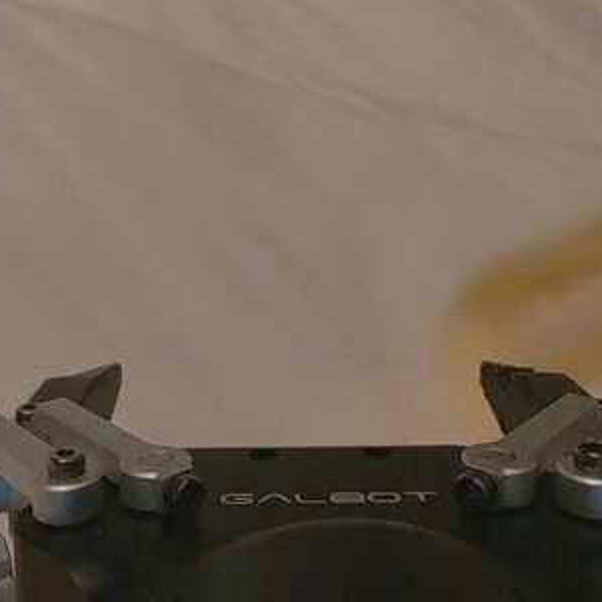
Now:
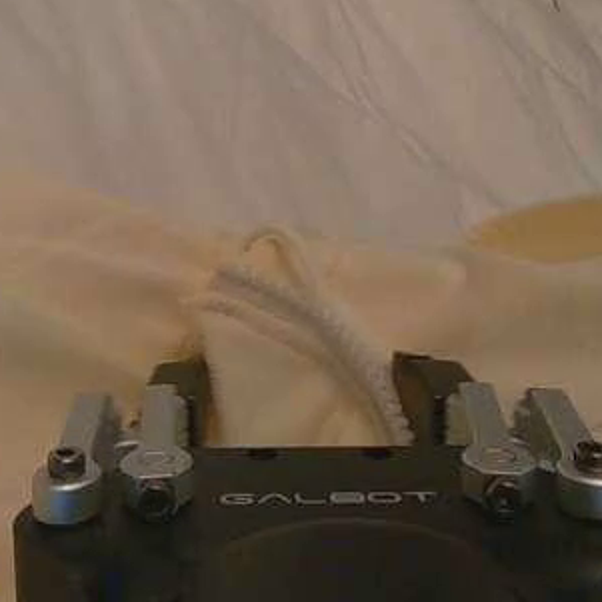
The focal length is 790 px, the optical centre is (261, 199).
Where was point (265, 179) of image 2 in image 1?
[206, 202]
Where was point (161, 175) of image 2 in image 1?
[91, 243]
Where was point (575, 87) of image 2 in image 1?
out of view
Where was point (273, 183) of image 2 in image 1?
[215, 203]
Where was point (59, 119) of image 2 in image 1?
out of view
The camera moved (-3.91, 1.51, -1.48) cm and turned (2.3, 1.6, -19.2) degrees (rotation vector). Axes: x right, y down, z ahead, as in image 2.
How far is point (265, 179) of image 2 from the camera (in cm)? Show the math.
In image 1: (206, 202)
Lens distortion: small
With the camera's turn undone = (206, 202) rotated by (-2.3, -1.6, 19.2) degrees = (181, 211)
Disparity in x = 181 − 265 = -84 px
Pixels from centre = 181 − 261 = -80 px
Depth = (focal length × move right − pixels from centre × move ahead) ÷ disparity = (790 × (-3.91) − (-80) × (-1.48)) ÷ (-84) = (-3088.9 − 118.4) ÷ (-84) = -3207.3 ÷ (-84) = 38.2 cm
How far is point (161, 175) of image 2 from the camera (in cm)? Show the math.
In image 1: (91, 243)
Lens distortion: small
With the camera's turn undone = (91, 243) rotated by (-2.3, -1.6, 19.2) degrees = (58, 212)
Disparity in x = 58 − 161 = -103 px
Pixels from centre = 58 − 261 = -203 px
Depth = (focal length × move right − pixels from centre × move ahead) ÷ disparity = (790 × (-3.91) − (-203) × (-1.48)) ÷ (-103) = (-3088.9 − 300.44) ÷ (-103) = -3389.34 ÷ (-103) = 32.9 cm
